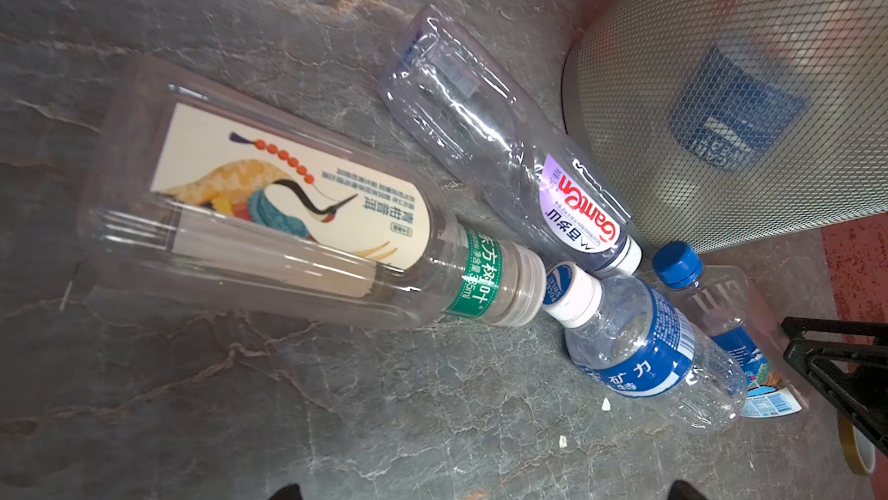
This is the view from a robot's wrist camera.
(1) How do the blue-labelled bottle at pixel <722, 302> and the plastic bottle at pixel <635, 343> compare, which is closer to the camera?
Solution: plastic bottle
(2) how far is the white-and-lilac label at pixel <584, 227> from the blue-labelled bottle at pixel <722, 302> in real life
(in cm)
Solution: 16.6
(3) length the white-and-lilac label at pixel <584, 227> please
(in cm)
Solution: 5.6
